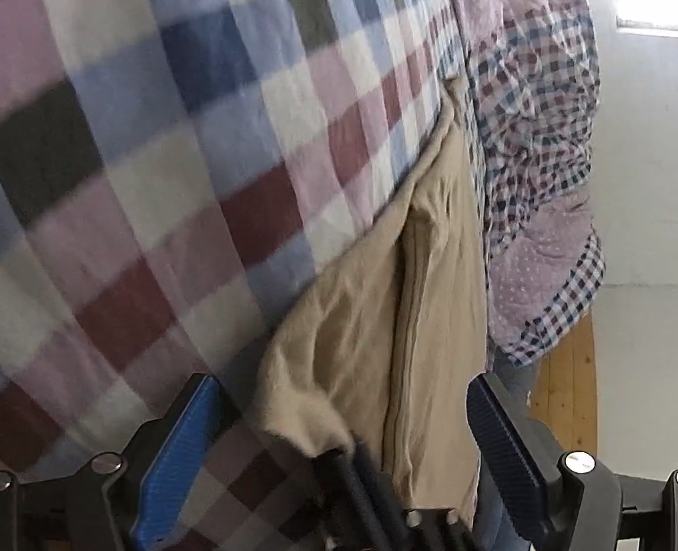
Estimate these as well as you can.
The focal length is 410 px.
Q1. distance camera the surface at (235, 283)
A1. 0.121 m

Q2. distance camera the surface at (490, 531)
A2. 0.748 m

Q3. distance camera the surface at (372, 300)
A3. 0.169 m

Q4. distance camera the surface at (667, 296)
A4. 1.478 m

Q5. distance camera the surface at (392, 310)
A5. 0.186 m

Q6. distance camera the surface at (175, 247)
A6. 0.103 m

Q7. depth of the surface at (594, 469)
A7. 0.065 m

